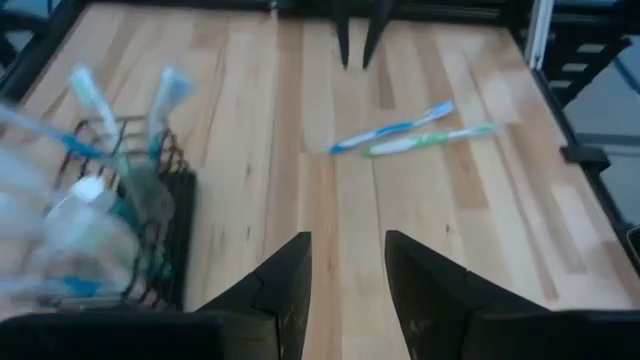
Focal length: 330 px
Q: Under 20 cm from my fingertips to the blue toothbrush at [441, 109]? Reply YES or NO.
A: NO
